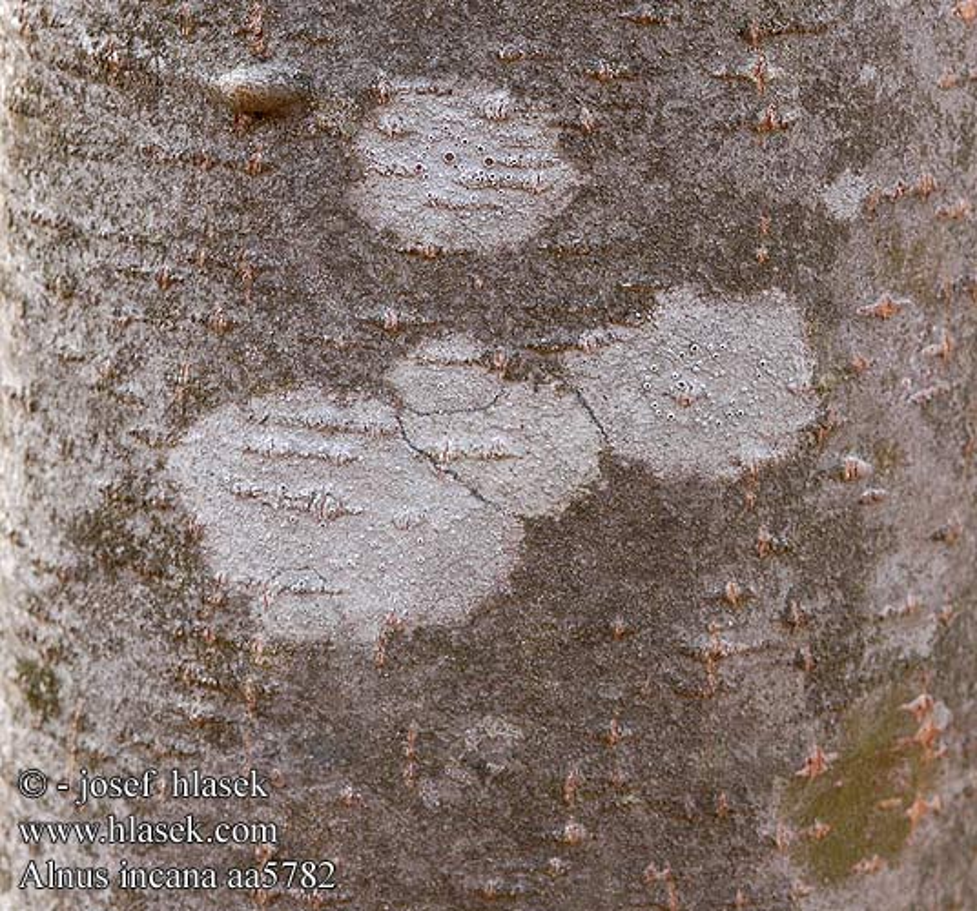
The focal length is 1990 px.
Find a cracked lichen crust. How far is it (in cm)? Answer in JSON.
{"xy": [381, 496], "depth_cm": 28.9}
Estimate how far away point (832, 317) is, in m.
0.30
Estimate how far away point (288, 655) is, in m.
0.29
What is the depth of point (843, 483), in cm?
30.0
